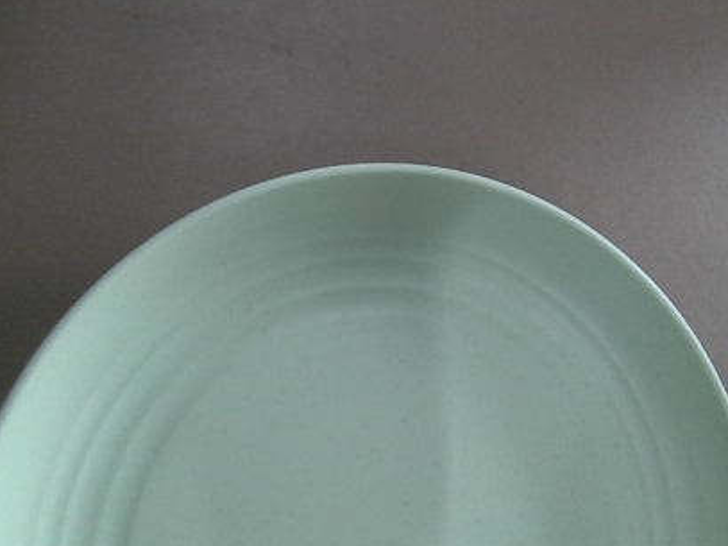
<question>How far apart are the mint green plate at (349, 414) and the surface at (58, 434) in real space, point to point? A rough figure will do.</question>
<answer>roughly 82 millimeters</answer>
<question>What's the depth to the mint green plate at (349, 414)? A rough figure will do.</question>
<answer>It's about 246 millimeters away.</answer>
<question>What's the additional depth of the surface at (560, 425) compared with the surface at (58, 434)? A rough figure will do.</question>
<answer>It's 55 millimeters farther away.</answer>
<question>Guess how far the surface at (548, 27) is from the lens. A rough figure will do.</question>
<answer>Roughly 297 millimeters from the viewpoint.</answer>
